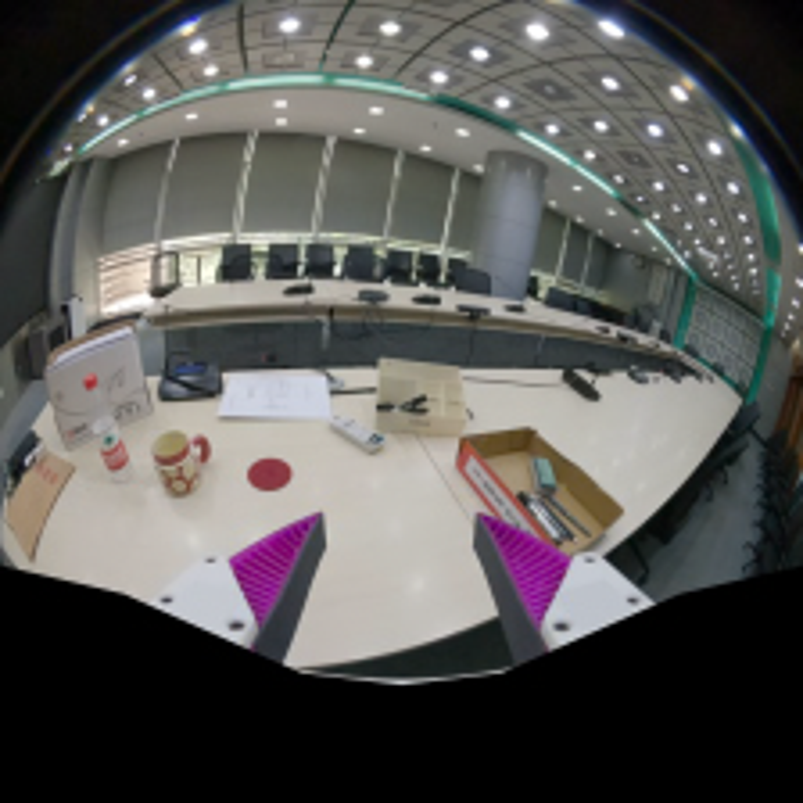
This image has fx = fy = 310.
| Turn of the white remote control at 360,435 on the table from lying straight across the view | 33 degrees |
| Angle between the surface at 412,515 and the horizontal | 0 degrees |
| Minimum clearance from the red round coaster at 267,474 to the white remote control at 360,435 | 15 centimeters |
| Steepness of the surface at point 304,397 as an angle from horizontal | 1 degree |
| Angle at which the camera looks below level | 29 degrees |
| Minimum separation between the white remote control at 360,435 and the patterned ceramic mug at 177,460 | 29 centimeters |
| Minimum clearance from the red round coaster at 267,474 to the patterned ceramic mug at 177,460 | 8 centimeters |
